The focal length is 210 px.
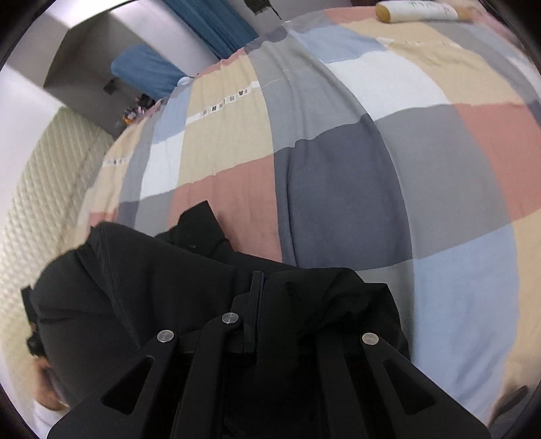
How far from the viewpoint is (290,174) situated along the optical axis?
262 millimetres

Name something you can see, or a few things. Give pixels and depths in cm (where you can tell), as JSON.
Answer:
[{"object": "black garment", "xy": [136, 287]}, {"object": "bottle", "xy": [419, 11]}, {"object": "quilt", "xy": [338, 169], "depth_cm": 22.2}]

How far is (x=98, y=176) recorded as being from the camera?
23.61 inches

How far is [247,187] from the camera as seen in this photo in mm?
296

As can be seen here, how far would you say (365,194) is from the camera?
196mm

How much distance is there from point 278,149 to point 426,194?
205 millimetres

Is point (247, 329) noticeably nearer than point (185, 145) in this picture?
Yes

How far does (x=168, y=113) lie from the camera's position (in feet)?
1.811

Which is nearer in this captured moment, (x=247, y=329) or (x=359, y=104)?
(x=247, y=329)

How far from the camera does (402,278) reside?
0.502 feet

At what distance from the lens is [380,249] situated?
0.171 m

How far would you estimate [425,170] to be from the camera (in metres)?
0.169

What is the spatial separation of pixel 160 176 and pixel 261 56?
40.4 cm

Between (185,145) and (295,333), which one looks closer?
(295,333)

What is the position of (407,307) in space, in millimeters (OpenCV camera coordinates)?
(122, 73, 143)

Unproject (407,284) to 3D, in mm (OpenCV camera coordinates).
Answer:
(123, 53, 150)

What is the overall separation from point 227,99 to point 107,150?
944mm

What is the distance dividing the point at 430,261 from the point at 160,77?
1.243 meters
